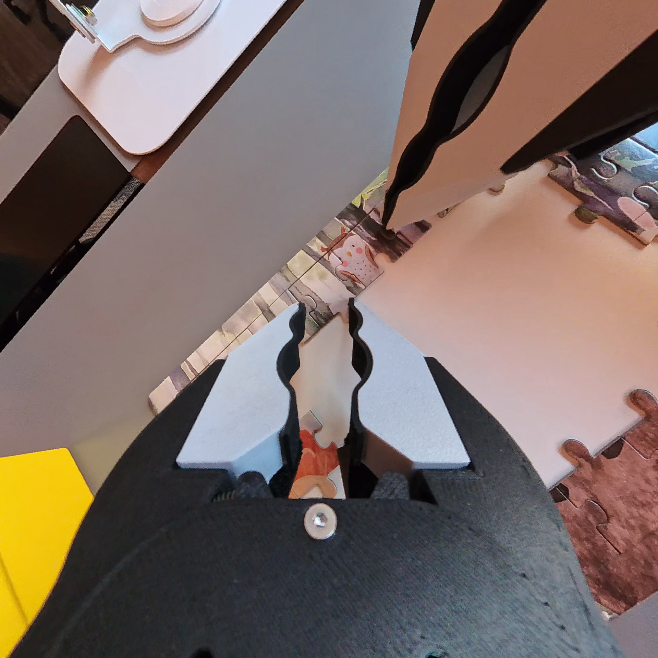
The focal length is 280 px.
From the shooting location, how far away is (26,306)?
0.227m

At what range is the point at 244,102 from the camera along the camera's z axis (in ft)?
0.631

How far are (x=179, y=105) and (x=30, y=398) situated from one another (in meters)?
0.245

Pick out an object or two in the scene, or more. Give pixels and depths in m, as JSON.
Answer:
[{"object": "jigsaw puzzle", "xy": [334, 265], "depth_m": 0.160}, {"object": "grey table", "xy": [213, 213], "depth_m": 0.187}, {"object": "white board", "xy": [135, 89], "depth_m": 0.217}]

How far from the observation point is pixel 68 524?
0.162 meters

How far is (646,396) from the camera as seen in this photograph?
0.117m

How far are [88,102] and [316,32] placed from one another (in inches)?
7.70

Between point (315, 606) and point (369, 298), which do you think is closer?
point (315, 606)

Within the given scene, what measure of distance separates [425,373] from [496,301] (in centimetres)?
7.6

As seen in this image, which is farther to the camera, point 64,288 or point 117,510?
point 64,288

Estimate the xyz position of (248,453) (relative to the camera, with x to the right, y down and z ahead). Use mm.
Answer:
(-19, 30, 65)

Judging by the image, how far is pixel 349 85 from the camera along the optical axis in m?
0.173

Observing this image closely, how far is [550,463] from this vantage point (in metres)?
0.122

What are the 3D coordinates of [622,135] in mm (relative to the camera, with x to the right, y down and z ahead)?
(89, -59, 84)

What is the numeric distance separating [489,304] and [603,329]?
0.155 ft

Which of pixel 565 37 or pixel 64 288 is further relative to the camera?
pixel 64 288

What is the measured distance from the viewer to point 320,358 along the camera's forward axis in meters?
0.155

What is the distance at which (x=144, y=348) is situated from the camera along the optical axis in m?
0.187
